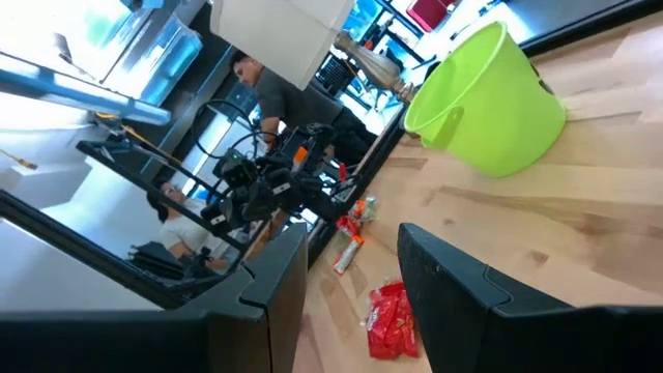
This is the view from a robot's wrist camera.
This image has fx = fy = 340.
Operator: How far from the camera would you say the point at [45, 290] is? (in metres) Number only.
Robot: 3.29
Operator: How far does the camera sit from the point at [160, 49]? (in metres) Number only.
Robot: 3.71
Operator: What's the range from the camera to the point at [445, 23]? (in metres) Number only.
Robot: 3.92
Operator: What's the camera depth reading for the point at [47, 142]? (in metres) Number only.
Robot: 3.33
